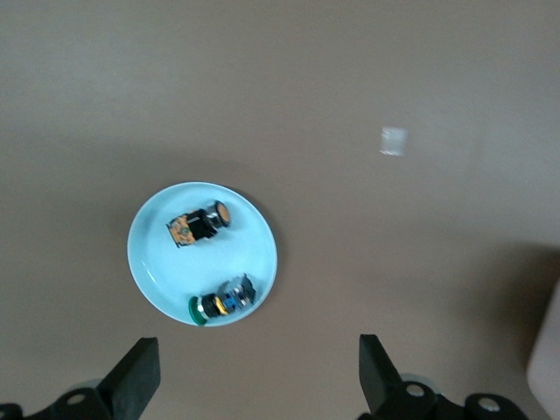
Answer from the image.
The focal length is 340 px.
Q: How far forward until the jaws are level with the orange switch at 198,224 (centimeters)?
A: About 23.1 cm.
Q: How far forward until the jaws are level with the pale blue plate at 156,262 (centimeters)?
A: About 27.0 cm.
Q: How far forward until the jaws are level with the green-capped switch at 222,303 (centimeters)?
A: About 23.6 cm.
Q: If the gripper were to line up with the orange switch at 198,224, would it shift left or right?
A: Left.
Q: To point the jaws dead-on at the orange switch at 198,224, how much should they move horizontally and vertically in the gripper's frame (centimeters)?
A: Left by 8.8 cm and up by 3.0 cm.
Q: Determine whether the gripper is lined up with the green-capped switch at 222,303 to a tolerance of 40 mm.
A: No.
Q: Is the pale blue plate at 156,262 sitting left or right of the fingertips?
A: Left.
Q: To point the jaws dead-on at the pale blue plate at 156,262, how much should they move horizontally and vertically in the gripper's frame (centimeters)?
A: Left by 15.3 cm and down by 2.5 cm.
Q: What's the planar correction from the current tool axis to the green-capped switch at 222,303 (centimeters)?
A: Left by 6.2 cm and down by 6.5 cm.
